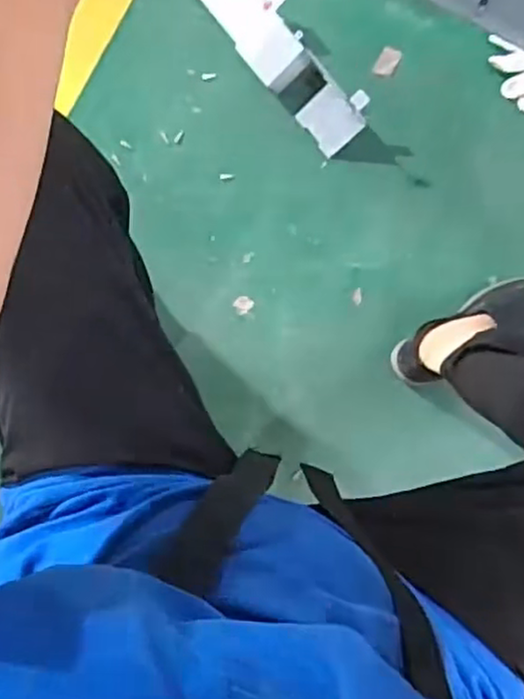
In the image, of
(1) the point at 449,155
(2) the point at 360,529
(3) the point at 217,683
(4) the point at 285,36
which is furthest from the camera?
(1) the point at 449,155

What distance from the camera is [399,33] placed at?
42.26 inches

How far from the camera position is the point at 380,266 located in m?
1.056

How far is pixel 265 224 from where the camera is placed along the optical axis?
1.032 metres

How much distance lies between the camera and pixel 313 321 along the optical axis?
1028 mm

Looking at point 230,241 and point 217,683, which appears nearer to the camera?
point 217,683

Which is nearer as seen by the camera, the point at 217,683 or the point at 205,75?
the point at 217,683

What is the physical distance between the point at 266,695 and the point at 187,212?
2.691ft

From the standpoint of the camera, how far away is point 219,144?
3.331ft

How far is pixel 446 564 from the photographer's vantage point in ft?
1.805

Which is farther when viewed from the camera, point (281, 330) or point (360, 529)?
point (281, 330)

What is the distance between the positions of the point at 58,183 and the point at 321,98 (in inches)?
24.22

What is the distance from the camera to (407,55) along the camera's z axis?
1.086 metres

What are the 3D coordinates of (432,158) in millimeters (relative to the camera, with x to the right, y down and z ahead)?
(261, -296, 1121)

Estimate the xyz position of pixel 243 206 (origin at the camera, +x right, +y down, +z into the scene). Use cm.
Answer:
(-3.1, -21.1, 102.8)

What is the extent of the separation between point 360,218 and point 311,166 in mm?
108

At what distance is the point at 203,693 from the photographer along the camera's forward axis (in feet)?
0.812

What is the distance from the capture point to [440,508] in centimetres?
56.0

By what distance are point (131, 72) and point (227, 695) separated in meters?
1.004

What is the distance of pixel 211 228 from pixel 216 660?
79.6 cm

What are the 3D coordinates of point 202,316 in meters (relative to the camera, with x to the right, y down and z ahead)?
(-0.088, -0.047, 0.982)

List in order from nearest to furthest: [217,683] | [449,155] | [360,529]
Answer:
[217,683] → [360,529] → [449,155]

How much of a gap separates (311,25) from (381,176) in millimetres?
248
